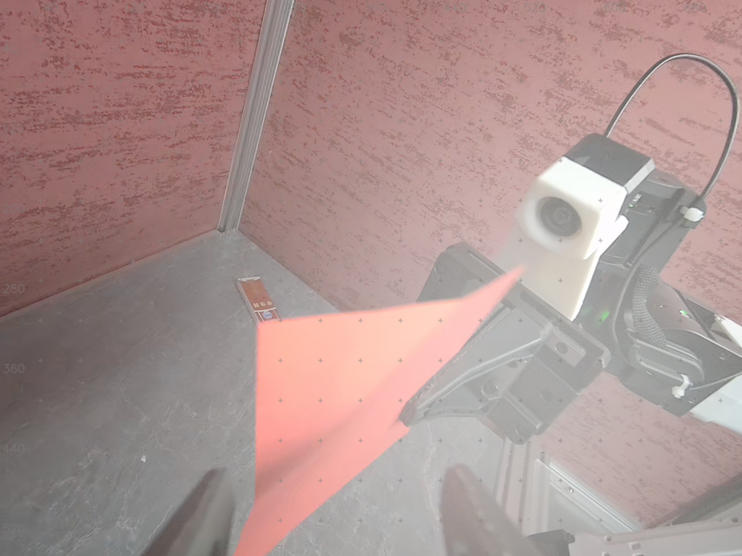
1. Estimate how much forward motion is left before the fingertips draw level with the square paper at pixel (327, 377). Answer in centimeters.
1.4 centimetres
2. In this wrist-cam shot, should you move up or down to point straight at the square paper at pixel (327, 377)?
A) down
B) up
B)
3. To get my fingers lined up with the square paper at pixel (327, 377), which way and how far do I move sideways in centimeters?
left 0.3 centimetres
